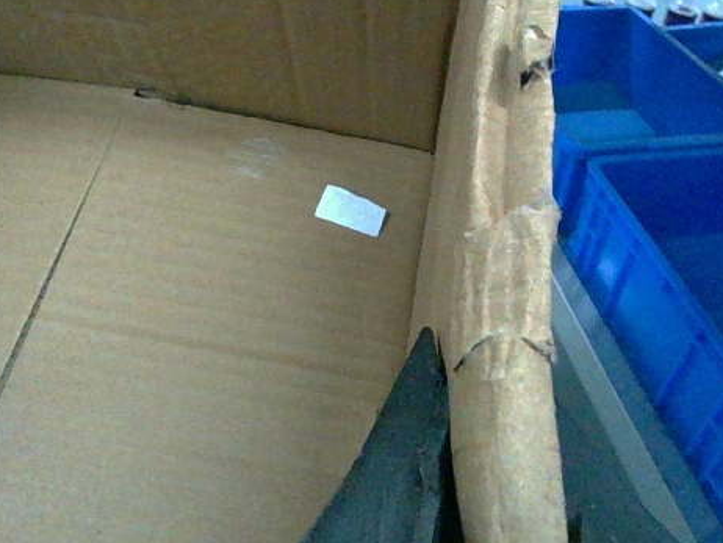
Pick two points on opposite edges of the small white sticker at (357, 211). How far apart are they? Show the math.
Actual size ≈ 3.1 cm
Endpoints: (321, 199), (383, 221)
Size in pixels = √((383 - 321)² + (221 - 199)²) = 66 px
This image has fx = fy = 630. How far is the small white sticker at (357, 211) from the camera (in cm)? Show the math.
Depth = focal length × actual size / size in pixels = 630 × 3.1 / 66 = 29.6 cm
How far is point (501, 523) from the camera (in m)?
0.062
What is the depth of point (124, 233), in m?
0.279
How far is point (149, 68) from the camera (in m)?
0.296
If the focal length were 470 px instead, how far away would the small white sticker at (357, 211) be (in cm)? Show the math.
Depth = focal length × actual size / size in pixels = 470 × 3.1 / 66 = 22.1 cm
